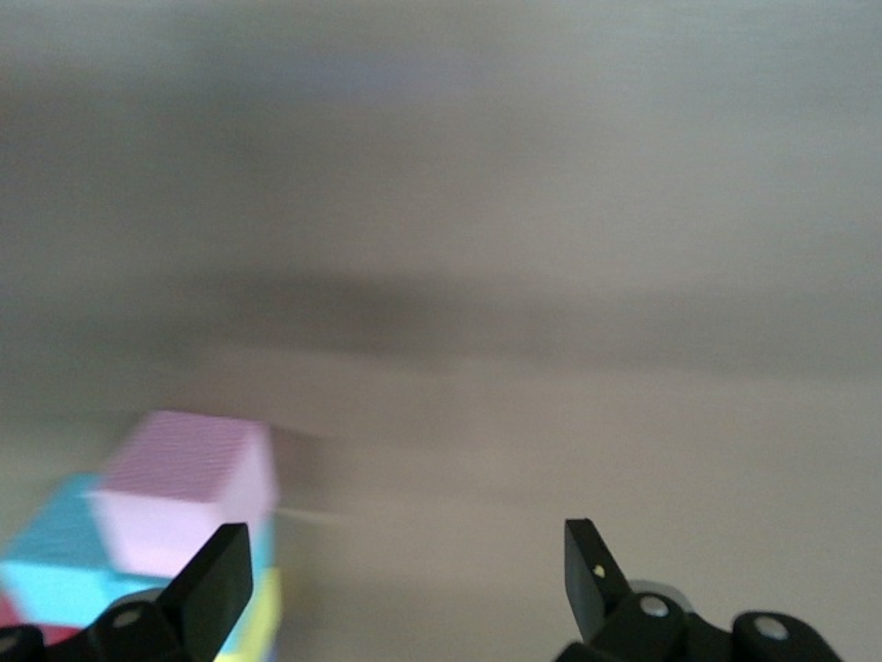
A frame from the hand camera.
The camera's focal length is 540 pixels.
Q: gripper needs to avoid the pink block at (188, 475) — move left or right?
(1) right
(2) left
A: 1
Q: Would a leftward move of the gripper carry it toward the yellow block at (262, 626)?
(1) Yes
(2) No
A: 1
Q: quick one: in the image, would the yellow block at (262, 626) go down or up to get to the pink block at (188, 475)?
(1) down
(2) up
A: 2
